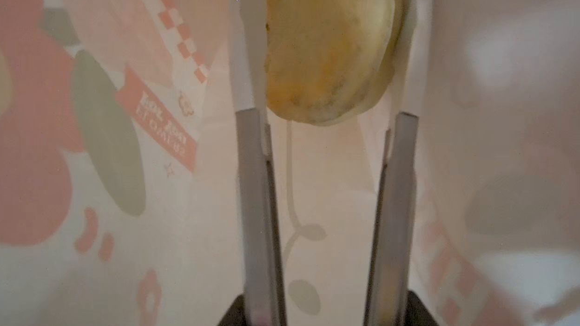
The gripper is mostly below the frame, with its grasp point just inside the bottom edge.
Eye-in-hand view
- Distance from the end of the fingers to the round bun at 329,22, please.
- 9.2 centimeters
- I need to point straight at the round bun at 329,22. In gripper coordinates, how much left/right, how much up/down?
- right by 0.4 centimeters / up by 7.0 centimeters
